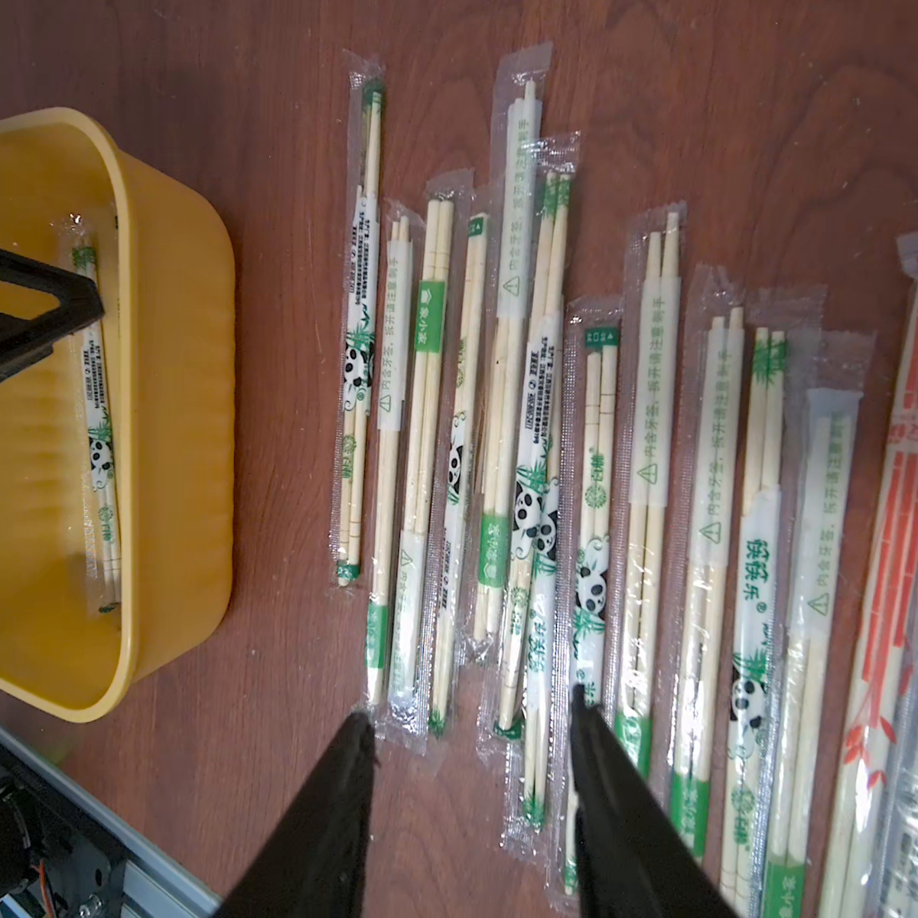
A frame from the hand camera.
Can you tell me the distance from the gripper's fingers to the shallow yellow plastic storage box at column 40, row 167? About 32.4 centimetres
